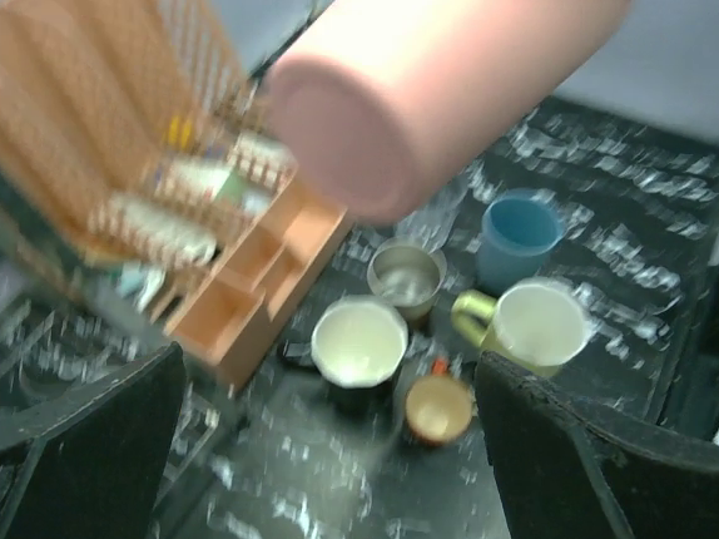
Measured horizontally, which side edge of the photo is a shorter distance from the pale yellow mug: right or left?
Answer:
Right.
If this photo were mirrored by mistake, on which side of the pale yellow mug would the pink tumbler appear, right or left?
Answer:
Right.
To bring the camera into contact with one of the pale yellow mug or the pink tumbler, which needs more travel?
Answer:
The pale yellow mug.
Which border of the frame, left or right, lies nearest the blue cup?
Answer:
Right.
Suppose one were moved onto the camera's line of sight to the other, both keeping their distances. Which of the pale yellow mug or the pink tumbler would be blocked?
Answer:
The pale yellow mug.
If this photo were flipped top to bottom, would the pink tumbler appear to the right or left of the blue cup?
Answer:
Left.
